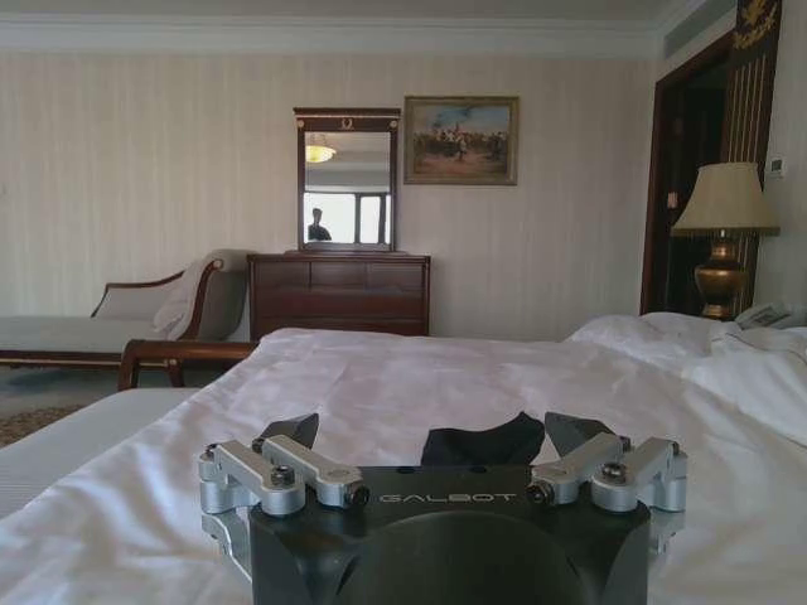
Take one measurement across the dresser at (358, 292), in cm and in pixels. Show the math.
Actual size ≈ 112.9 cm
Edges: (250, 296), (429, 291)
Size in pixels = √((429 − 250)² + (296 − 291)²) = 179 px
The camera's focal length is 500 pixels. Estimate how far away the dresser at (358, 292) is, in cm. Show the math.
Distance from the camera = focal length × actual size / size in pixels = 500 × 112.9 / 179 = 315.4 cm
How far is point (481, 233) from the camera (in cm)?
355.6
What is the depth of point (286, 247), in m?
3.58
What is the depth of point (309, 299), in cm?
312.9
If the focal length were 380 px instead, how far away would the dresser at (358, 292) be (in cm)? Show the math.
Distance from the camera = focal length × actual size / size in pixels = 380 × 112.9 / 179 = 239.7 cm
